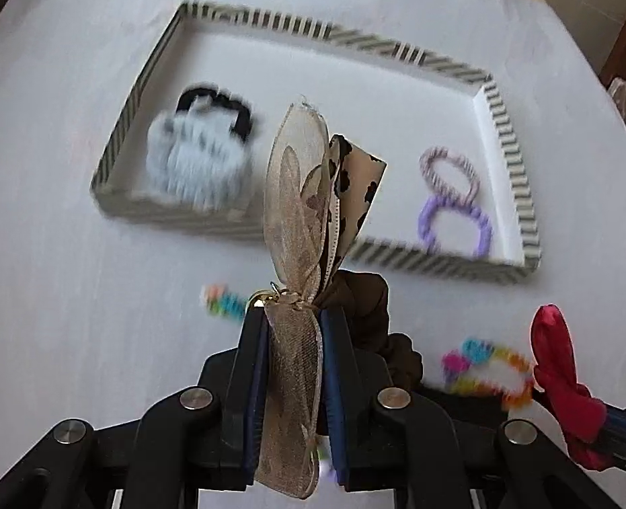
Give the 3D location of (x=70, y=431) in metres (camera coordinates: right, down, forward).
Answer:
(-0.048, 0.037, 0.067)

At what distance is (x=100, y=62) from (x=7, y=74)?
9.9cm

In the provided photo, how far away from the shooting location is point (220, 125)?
1.037 ft

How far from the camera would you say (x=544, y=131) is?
426 millimetres

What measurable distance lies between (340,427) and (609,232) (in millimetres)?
456

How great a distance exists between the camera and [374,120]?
0.358m

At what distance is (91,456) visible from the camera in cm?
6.5

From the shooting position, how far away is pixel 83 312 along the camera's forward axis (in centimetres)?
23.4

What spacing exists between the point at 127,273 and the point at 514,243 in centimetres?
30.0

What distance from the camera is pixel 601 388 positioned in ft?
0.980

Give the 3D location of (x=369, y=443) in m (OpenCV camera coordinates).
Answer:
(0.011, 0.038, 0.076)

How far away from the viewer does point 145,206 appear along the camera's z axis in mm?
246

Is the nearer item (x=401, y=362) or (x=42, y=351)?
(x=401, y=362)

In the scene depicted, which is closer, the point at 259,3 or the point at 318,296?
the point at 318,296

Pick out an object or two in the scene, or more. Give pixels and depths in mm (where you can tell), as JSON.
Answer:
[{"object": "black scrunchie", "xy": [223, 105], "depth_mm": 318}, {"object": "pink-striped hair tie", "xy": [448, 170]}, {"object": "dark brown scrunchie", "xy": [364, 306], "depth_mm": 140}, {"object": "purple hair tie", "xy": [455, 226]}]

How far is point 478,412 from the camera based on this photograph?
243 mm

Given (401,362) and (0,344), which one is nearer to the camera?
(401,362)

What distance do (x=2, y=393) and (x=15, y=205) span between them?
0.452 feet
